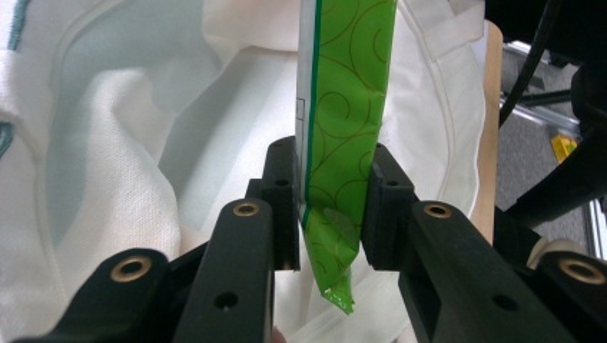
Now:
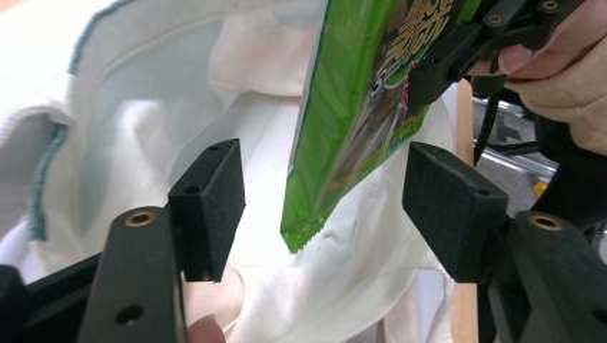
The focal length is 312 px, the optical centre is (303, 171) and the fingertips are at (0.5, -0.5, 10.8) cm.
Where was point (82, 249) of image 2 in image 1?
[56, 262]
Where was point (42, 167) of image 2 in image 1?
out of view
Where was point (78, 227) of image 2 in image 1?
[48, 236]
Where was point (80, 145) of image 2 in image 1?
[38, 140]
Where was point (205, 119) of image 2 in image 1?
[202, 80]
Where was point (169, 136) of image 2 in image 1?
[160, 105]
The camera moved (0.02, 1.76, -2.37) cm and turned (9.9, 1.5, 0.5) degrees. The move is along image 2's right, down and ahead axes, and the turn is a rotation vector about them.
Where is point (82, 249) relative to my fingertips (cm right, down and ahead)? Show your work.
Same point in image 1: (56, 262)
Lens distortion: small
With the camera's turn undone = (56, 262) rotated by (-9.9, -1.5, -0.5) degrees = (25, 330)
Shift in y = 330 − 249 = 81 px
Pixels from centre = 330 − 171 = 159 px
Depth = (focal length × move down − pixels from centre × move ahead) / shift = (312 × 1.76 − 159 × (-2.37)) / 81 = (549.12 − (-376.83)) / 81 = 925.95 / 81 = 11.4 cm
Right of the camera = (x − centre x) × depth / focal length = (82 − 303) × 11.4 / 312 = -8.1 cm
Down from the camera = (y − centre y) × depth / focal length = (249 − 171) × 11.4 / 312 = 2.9 cm
From the fingertips = (right, down, depth) − fingertips = (-8.1, 2.9, 11.4) − (0.5, -0.5, 10.8) = (-8.6, 3.4, 0.6) cm
If I closed now, would that point be between the fingertips? no
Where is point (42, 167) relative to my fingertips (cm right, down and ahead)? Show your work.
Same point in image 1: out of view, so can't triangulate
Estimated depth ≈ 9.8 cm
Right of the camera = (x − centre x) × depth / focal length = (42 − 303) × 9.8 / 312 = -8.2 cm
Down from the camera = (y − centre y) × depth / focal length = (167 − 171) × 9.8 / 312 = -0.1 cm
From the fingertips = (right, down, depth) − fingertips = (-8.2, -0.1, 9.8) − (0.5, -0.5, 10.8) = (-8.7, 0.4, -1.0) cm
If I closed now, would that point be between the fingertips? no
